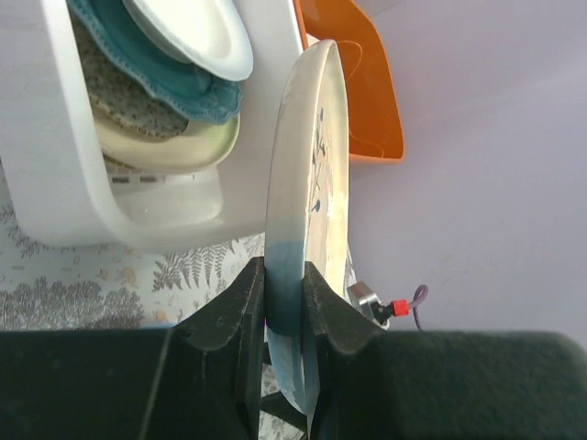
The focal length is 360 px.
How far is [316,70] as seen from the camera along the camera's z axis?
0.133m

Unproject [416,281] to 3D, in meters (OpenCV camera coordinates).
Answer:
(0.291, 0.130, 0.801)

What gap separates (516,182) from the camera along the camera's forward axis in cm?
67.3

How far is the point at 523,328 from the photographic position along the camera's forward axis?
2.313 ft

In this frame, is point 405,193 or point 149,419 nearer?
point 149,419

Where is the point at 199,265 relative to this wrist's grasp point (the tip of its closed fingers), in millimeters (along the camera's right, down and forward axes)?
(-106, 34, 294)

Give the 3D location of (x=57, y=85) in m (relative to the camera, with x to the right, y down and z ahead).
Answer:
(-0.113, -0.068, 0.175)

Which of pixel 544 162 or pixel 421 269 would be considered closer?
pixel 544 162

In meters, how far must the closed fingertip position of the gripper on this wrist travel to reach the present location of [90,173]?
0.105

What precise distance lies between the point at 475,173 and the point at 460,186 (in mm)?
36

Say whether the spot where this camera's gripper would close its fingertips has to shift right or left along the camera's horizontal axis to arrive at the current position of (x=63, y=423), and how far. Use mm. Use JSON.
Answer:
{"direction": "left", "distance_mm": 17}

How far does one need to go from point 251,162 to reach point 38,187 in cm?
24.2

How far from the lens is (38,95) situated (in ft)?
0.633

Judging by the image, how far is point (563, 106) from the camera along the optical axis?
0.621 m

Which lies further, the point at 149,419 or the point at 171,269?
the point at 171,269

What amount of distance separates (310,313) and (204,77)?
0.328 m

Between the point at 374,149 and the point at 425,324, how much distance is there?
40.8 cm

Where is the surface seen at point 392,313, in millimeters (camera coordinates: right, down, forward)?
(121, 103, 411)

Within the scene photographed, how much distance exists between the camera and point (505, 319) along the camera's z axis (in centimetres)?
71.9

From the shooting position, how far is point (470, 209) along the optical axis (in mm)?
720

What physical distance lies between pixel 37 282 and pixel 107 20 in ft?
0.714

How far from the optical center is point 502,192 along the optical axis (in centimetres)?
68.7

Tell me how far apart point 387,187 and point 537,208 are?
0.285 metres

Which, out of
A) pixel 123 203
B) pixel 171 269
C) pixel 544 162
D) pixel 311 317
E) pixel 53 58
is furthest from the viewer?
pixel 544 162

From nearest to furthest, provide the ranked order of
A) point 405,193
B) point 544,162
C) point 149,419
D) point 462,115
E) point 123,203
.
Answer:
point 149,419 < point 123,203 < point 544,162 < point 462,115 < point 405,193

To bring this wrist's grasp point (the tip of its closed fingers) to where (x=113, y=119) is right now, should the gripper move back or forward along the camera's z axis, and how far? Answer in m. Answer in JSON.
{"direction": "forward", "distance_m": 0.138}

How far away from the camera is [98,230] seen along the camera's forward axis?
0.633ft
